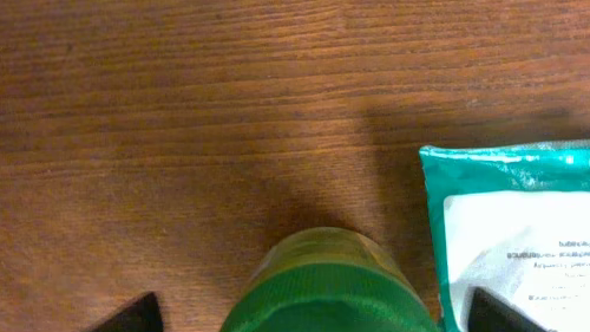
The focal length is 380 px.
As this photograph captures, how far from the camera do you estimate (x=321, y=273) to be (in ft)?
0.296

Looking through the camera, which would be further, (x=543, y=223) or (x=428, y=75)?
(x=428, y=75)

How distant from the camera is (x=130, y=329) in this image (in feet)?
0.256

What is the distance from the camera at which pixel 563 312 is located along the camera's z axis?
132 millimetres

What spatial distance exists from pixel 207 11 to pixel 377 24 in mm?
74

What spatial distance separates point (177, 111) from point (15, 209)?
0.088 m

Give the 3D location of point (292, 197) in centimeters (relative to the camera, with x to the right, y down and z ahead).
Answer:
(-0.1, 1.4, 16.9)

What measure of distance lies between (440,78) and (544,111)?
0.155ft

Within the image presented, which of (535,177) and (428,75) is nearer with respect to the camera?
(535,177)

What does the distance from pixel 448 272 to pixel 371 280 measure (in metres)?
0.062

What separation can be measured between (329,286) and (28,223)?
160 millimetres

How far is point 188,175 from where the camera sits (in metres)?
0.173

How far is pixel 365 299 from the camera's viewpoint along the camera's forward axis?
81 mm

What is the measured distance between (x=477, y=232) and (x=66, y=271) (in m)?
0.177

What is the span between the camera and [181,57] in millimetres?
173

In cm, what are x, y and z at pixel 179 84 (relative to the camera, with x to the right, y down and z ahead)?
(-5.0, -3.6, 17.3)

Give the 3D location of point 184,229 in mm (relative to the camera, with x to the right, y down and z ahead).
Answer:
(-49, 29, 174)

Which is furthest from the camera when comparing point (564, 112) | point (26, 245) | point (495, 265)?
point (26, 245)

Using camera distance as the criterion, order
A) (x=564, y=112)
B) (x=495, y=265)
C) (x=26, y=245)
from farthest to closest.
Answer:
1. (x=26, y=245)
2. (x=564, y=112)
3. (x=495, y=265)

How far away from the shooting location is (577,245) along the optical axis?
0.428 ft

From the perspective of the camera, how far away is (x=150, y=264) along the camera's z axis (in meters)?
0.175

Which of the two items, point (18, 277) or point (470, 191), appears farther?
point (18, 277)

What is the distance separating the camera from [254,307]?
8.8cm
